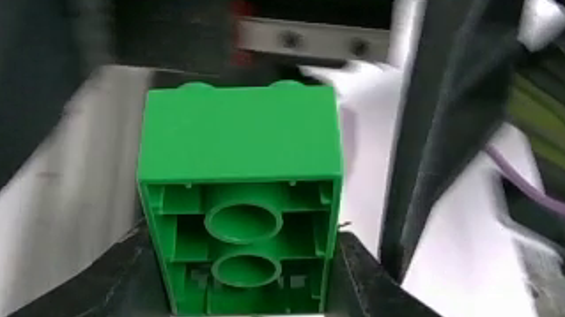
### To grasp the green lego located at x=238, y=162, what opening width is needed?
[A] 3 cm [B] 5 cm [C] 2 cm
[A]

### please estimate depth for the green lego located at x=238, y=162
[A] 50 cm [B] 23 cm [C] 11 cm [D] 109 cm
[C]

